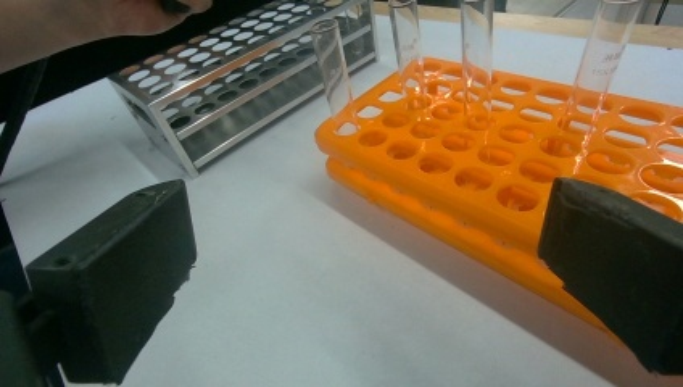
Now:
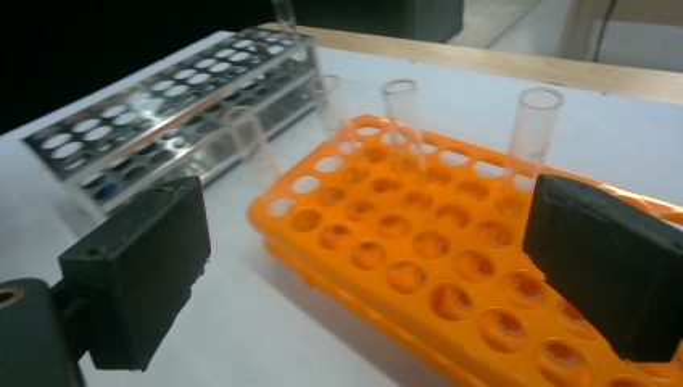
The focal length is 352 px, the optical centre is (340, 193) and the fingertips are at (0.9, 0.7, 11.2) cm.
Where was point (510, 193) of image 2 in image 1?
[573, 115]
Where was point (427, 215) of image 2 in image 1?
[490, 133]
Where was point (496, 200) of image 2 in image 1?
[559, 121]
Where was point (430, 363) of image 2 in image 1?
[492, 263]
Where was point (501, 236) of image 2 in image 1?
[565, 148]
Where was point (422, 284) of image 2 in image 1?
[488, 186]
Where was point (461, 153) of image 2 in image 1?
[523, 86]
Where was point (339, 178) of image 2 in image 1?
[402, 106]
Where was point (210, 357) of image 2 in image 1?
[276, 263]
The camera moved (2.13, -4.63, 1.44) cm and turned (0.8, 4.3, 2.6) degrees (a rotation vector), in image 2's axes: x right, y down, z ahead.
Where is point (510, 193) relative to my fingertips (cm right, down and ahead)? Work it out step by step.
Match in image 1: (573, 115)
Lens distortion: small
Corrected for the turn = (573, 115) rotated by (-0.8, -4.3, -2.6) degrees = (533, 114)
Shift in y = 114 - 193 = -79 px
Pixels from centre = 114 - 193 = -79 px
Depth = (focal length * move down - pixels from centre * move ahead) / shift = (352 * (-4.63) - (-79) * 1.44) / (-79) = (-1629.76 - (-113.76)) / (-79) = -1516 / (-79) = 19.2 cm
Right of the camera = (x - centre x) * depth / focal length = (510 - 340) * 19.2 / 352 = 9.3 cm
Down from the camera = (y - centre y) * depth / focal length = (193 - 193) * 19.2 / 352 = 0.0 cm
Offset = (right, down, depth) - fingertips = (9.3, 0.0, 19.2) - (0.9, 0.7, 11.2) = (8.4, -0.7, 8.0) cm
Would closing now pinch that exact spot? no
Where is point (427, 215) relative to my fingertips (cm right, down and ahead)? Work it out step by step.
Match in image 1: (490, 133)
Lens distortion: small
Corrected for the turn = (490, 133) rotated by (-0.8, -4.3, -2.6) degrees = (457, 134)
Shift in y = 134 - 215 = -81 px
Pixels from centre = 134 - 193 = -59 px
Depth = (focal length * move down - pixels from centre * move ahead) / shift = (352 * (-4.63) - (-59) * 1.44) / (-81) = (-1629.76 - (-84.96)) / (-81) = -1544.8 / (-81) = 19.1 cm
Right of the camera = (x - centre x) * depth / focal length = (427 - 340) * 19.1 / 352 = 4.7 cm
Down from the camera = (y - centre y) * depth / focal length = (215 - 193) * 19.1 / 352 = 1.2 cm
Offset = (right, down, depth) - fingertips = (4.7, 1.2, 19.1) - (0.9, 0.7, 11.2) = (3.8, 0.5, 7.9) cm
Would closing now pinch that exact spot? no
